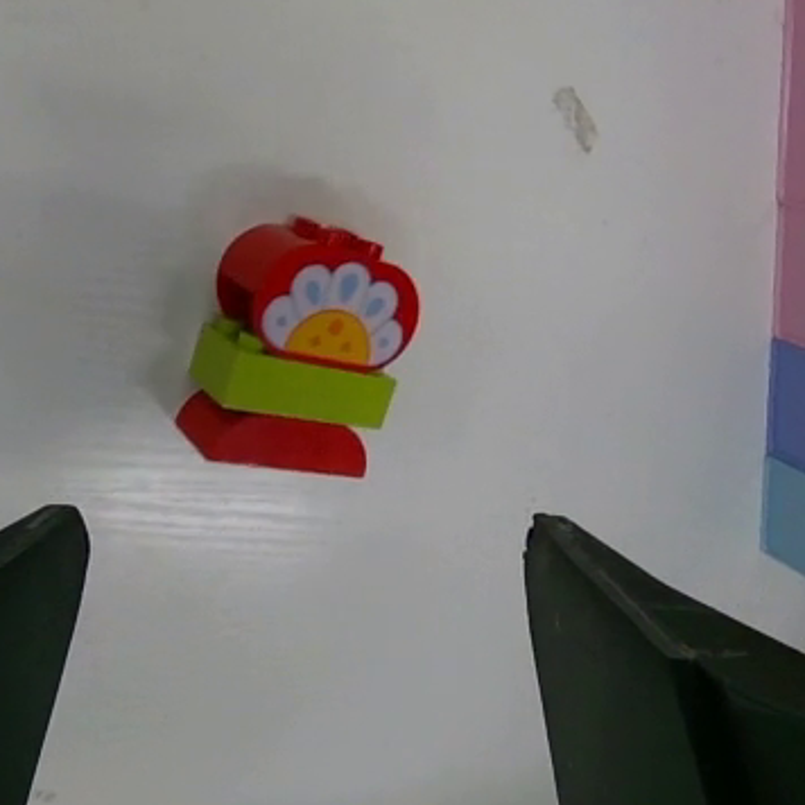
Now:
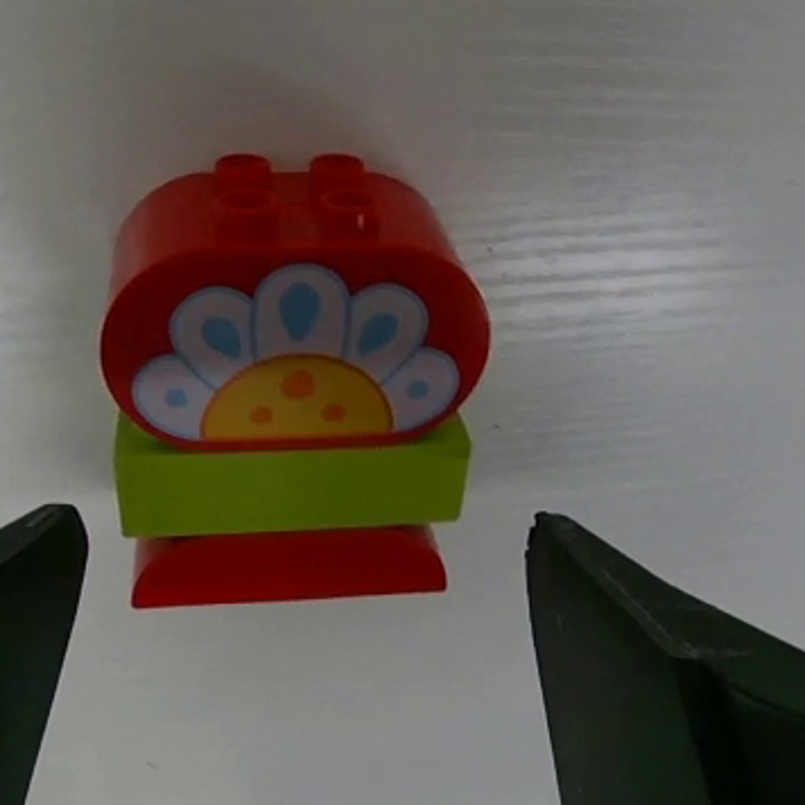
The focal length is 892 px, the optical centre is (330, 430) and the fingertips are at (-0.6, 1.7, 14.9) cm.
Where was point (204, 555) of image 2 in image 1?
[258, 428]
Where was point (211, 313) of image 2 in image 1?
[312, 277]
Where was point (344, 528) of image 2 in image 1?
[326, 424]
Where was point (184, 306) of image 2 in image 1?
[302, 271]
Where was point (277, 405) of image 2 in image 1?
[323, 337]
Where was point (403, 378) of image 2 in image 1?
[379, 334]
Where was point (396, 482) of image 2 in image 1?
[360, 396]
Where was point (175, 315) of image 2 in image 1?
[297, 275]
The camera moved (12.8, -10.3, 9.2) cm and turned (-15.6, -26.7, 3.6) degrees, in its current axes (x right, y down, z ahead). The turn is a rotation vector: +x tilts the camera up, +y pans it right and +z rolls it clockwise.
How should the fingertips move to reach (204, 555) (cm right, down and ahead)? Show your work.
Same point in image 1: (258, 428)
Lens distortion: small
Without the rotation = (258, 428) rotated by (15.6, 26.7, -3.6) degrees = (692, 155)
Parallax in x = 692 - 204 = 488 px
Pixels from centre = 692 - 330 = 362 px
Depth = (focal length × move right - pixels from centre × move ahead) / parallax = (892 × 12.8 - 362 × 9.2) / 488 = (11417.6 - 3330.4) / 488 = 8087.2 / 488 = 16.6 cm
Right of the camera = (x - centre x) × depth / focal length = (204 - 330) × 16.6 / 892 = -2.3 cm
Down from the camera = (y - centre y) × depth / focal length = (555 - 430) × 16.6 / 892 = 2.3 cm
From the fingertips = (right, down, depth) - fingertips = (-2.3, 2.3, 16.6) - (-0.6, 1.7, 14.9) = (-1.7, 0.6, 1.7) cm
Is that point where the fingertips would close? maybe
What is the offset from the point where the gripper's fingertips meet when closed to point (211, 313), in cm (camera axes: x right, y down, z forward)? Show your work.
Same point in image 1: (312, 277)
Lens distortion: small
Without the rotation = (312, 277) rotated by (15.6, 26.7, -3.6) degrees = (758, -44)
Parallax in x = 758 - 211 = 547 px
Pixels from centre = 758 - 330 = 428 px
Depth = (focal length × move right - pixels from centre × move ahead) / parallax = (892 × 12.8 - 428 × 9.2) / 547 = (11417.6 - 3937.6) / 547 = 7480 / 547 = 13.7 cm
Right of the camera = (x - centre x) × depth / focal length = (211 - 330) × 13.7 / 892 = -1.8 cm
Down from the camera = (y - centre y) × depth / focal length = (313 - 430) × 13.7 / 892 = -1.8 cm
From the fingertips = (right, down, depth) - fingertips = (-1.8, -1.8, 13.7) - (-0.6, 1.7, 14.9) = (-1.2, -3.5, -1.2) cm
Is that point where the fingertips would close? no
